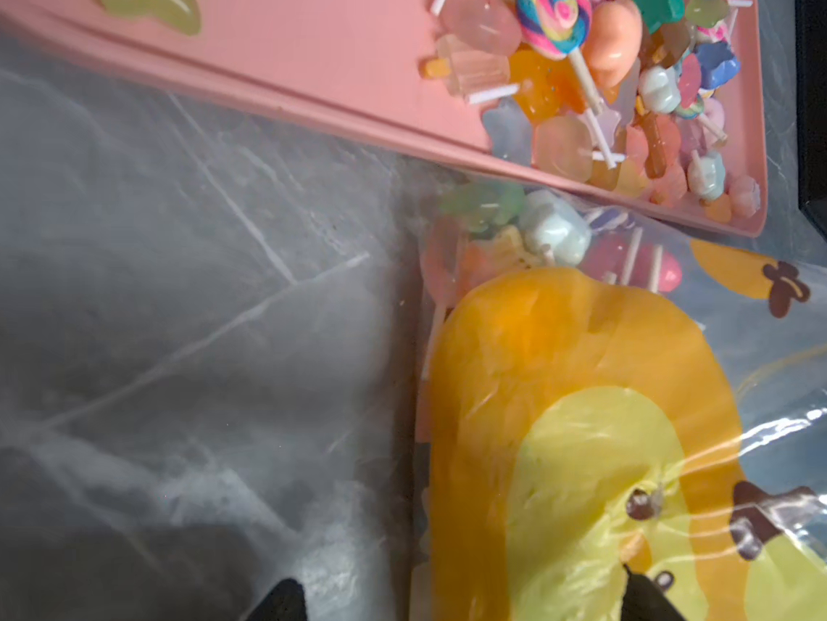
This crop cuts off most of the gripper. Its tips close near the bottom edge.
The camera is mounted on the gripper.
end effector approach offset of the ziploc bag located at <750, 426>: 3.4 centimetres.
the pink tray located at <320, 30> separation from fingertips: 11.9 centimetres.
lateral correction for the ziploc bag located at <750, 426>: Right.
